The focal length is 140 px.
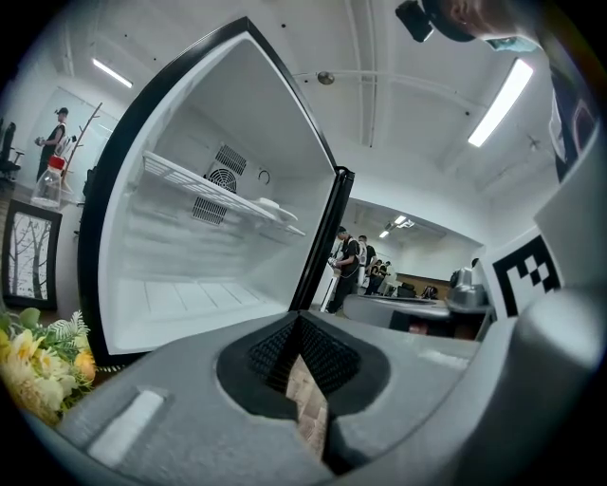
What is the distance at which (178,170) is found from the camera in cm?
12.1

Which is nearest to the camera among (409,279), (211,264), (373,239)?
(211,264)

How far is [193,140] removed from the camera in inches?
9.17

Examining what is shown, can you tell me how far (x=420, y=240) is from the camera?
379.5 centimetres

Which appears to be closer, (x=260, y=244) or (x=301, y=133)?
(x=301, y=133)

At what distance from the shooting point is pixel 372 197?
97.79 inches

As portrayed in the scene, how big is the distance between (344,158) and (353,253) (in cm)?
196.2

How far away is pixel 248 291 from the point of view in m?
0.378

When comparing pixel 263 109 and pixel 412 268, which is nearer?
pixel 263 109

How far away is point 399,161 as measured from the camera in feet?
7.663

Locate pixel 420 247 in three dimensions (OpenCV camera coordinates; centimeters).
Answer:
(373.8, 19.1, 374.4)

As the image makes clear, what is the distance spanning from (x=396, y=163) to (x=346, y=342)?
337.4 centimetres

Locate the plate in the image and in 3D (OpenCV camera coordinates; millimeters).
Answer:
(267,203), at (-66, -74, 271)

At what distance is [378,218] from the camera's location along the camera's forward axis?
4.198m

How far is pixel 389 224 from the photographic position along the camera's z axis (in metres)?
4.127

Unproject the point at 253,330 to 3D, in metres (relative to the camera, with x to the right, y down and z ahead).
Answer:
(-0.029, 0.054, 0.076)

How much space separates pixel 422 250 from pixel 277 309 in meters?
5.080

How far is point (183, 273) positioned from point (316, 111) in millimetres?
3268
